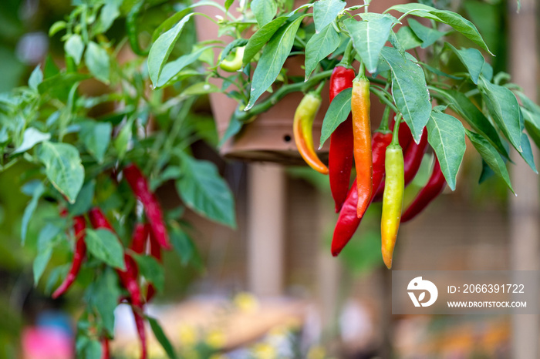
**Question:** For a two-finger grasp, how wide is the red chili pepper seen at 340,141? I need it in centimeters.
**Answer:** The red chili pepper seen at 340,141: about 1.6 centimeters.

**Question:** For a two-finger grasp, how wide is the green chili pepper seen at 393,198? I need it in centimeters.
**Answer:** The green chili pepper seen at 393,198: about 1.3 centimeters.

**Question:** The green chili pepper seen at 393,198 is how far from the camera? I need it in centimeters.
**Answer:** The green chili pepper seen at 393,198 sits about 54.7 centimeters away.

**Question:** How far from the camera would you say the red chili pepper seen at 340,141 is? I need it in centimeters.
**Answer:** Depth: 58.1 centimeters.

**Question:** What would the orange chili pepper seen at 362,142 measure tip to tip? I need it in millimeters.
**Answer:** Looks like 98 millimeters.

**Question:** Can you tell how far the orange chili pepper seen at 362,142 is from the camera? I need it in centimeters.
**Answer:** 53.8 centimeters, roughly.

